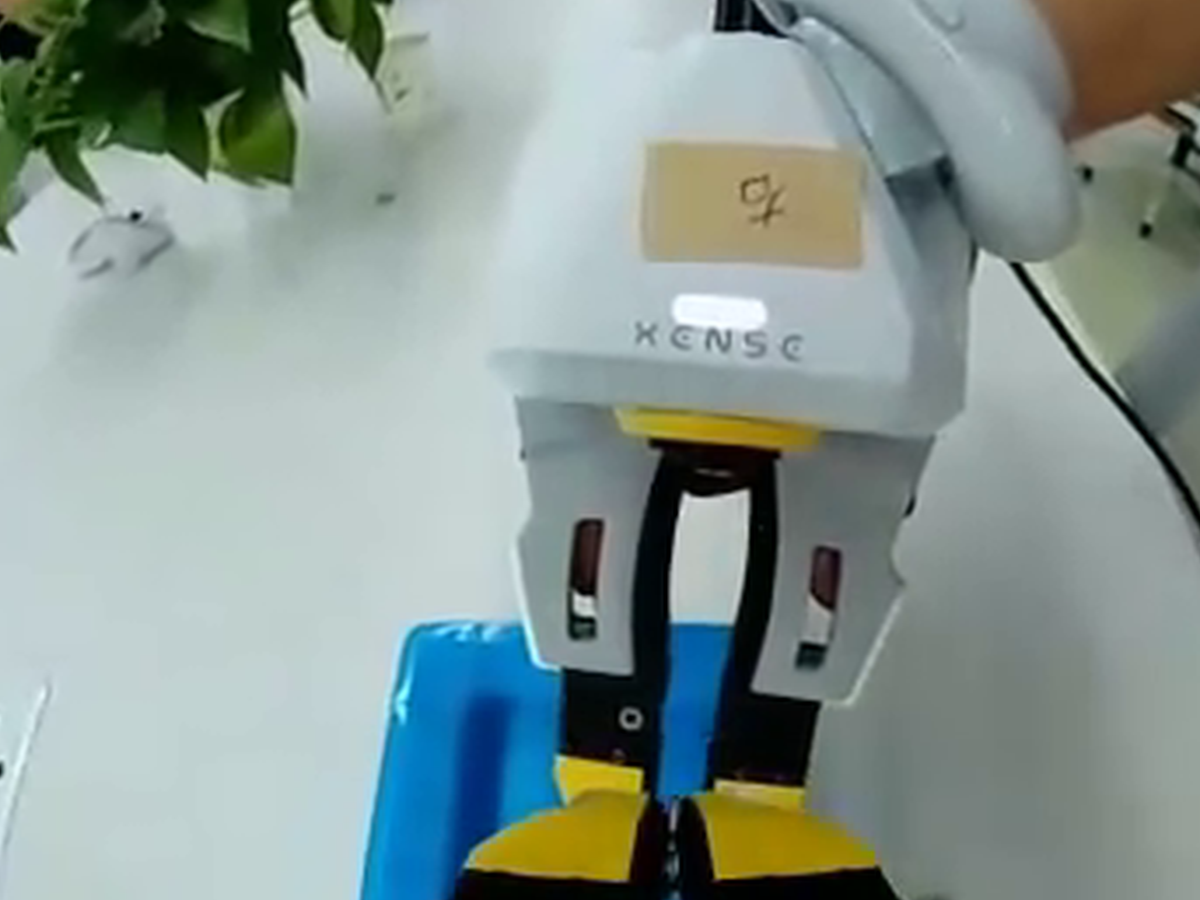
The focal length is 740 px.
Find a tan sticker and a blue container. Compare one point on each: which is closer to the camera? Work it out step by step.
Tan sticker: pixel (739, 204), depth ≈ 8.2 cm
Blue container: pixel (477, 705), depth ≈ 25.7 cm
Depths: 8.2 < 25.7
Closer: tan sticker
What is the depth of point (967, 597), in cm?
28.6
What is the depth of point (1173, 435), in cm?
35.1
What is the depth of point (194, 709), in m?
0.263
